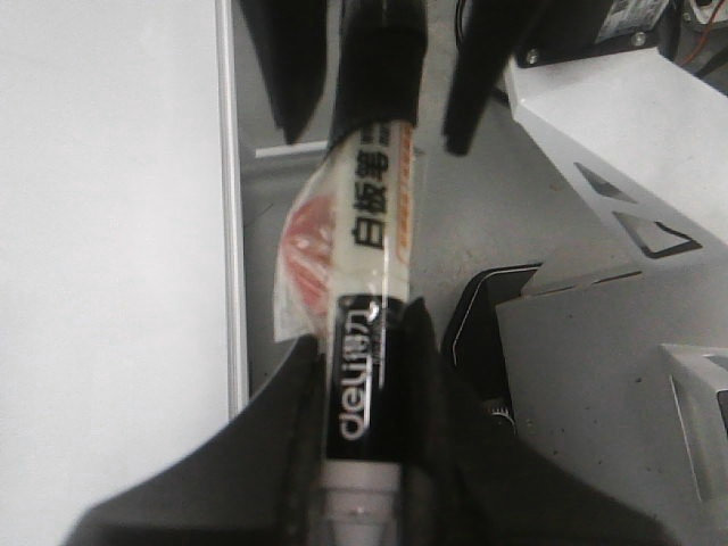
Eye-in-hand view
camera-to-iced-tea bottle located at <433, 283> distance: Iced-tea bottle not found.
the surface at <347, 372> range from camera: 10.4 centimeters.
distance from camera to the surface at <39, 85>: 35.2 centimeters.
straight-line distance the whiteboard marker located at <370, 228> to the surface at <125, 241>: 30.4 centimeters.
